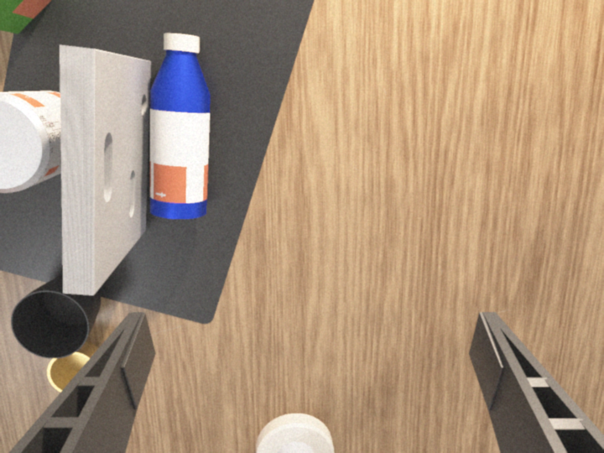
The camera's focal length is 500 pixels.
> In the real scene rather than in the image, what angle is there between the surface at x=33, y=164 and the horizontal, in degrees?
1
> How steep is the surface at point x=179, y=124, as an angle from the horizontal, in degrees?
7
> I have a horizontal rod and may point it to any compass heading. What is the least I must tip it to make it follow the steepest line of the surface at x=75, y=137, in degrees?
0
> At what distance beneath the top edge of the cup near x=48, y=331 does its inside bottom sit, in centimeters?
5.6
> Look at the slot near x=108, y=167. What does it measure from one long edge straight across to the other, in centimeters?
2.0
